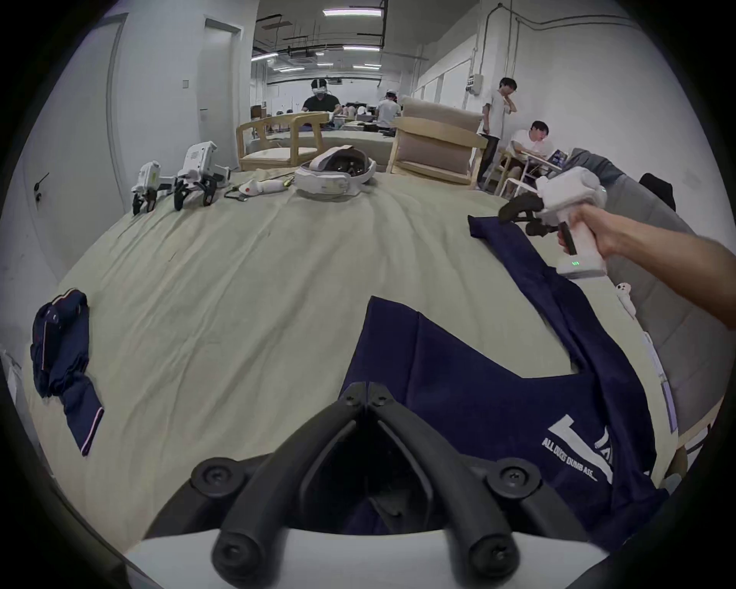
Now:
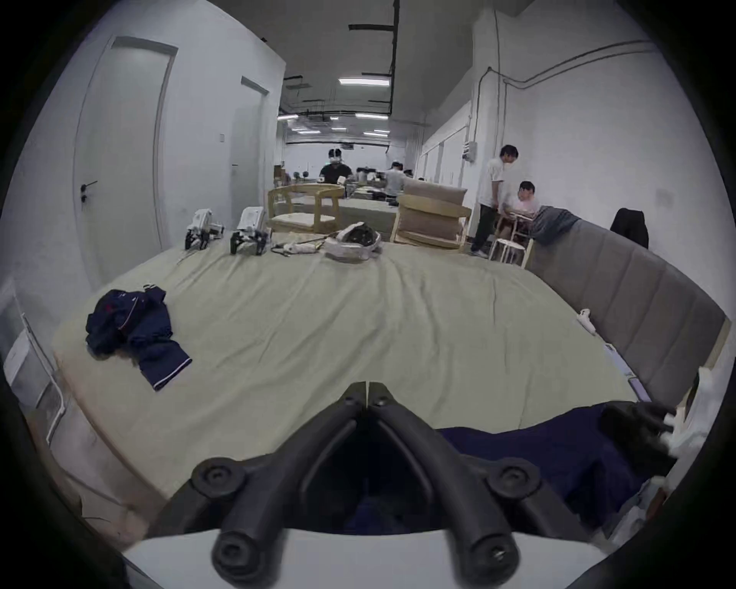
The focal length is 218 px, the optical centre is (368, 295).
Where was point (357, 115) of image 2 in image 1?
[345, 48]
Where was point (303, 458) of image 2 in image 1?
on the gripper
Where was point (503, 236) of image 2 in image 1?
[512, 175]
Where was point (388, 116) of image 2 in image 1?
[379, 49]
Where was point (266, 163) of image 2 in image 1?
[241, 104]
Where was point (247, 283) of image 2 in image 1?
[179, 252]
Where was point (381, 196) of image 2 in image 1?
[373, 128]
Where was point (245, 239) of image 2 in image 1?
[191, 188]
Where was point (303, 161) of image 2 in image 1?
[287, 99]
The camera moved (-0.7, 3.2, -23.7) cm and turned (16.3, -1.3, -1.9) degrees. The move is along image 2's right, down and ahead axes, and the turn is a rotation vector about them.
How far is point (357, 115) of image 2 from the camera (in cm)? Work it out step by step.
Match in image 1: (345, 48)
Lens distortion: too large to triangulate
Estimated depth: about 578.4 cm
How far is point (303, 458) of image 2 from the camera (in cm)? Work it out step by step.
Match in image 1: it moves with the camera, so can't triangulate
Estimated depth: about 5.7 cm
